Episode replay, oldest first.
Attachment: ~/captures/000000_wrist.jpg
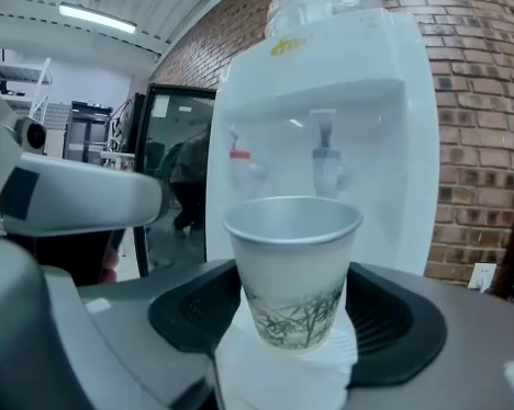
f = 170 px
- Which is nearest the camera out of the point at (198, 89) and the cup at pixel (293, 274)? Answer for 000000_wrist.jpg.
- The cup at pixel (293, 274).
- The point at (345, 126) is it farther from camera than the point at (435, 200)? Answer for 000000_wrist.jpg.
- Yes.
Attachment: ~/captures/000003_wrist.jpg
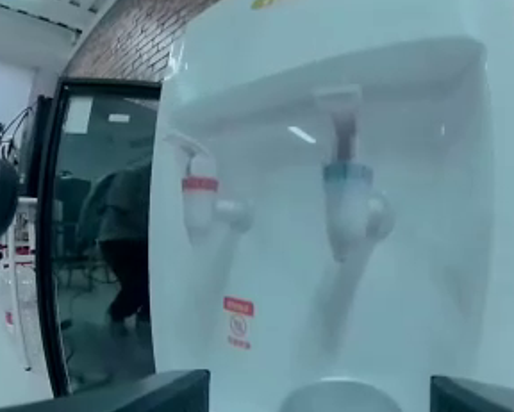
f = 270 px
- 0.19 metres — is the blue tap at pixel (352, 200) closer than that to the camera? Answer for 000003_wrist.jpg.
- Yes.
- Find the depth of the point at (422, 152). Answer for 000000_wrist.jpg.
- About 0.082 metres.
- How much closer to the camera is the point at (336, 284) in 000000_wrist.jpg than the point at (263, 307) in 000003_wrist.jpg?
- 0.129 metres.
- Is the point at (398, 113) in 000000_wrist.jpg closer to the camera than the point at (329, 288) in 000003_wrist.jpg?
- Yes.
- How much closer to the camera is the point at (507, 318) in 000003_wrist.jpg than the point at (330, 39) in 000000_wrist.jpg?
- 0.027 metres.
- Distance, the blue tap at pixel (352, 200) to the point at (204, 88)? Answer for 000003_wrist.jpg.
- About 0.161 metres.
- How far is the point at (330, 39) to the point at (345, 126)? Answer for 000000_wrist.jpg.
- About 0.097 metres.
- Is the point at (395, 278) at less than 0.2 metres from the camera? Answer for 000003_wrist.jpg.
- Yes.
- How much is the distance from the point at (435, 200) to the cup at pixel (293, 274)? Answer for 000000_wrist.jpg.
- About 0.123 metres.
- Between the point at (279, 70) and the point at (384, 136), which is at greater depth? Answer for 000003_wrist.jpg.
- The point at (279, 70).
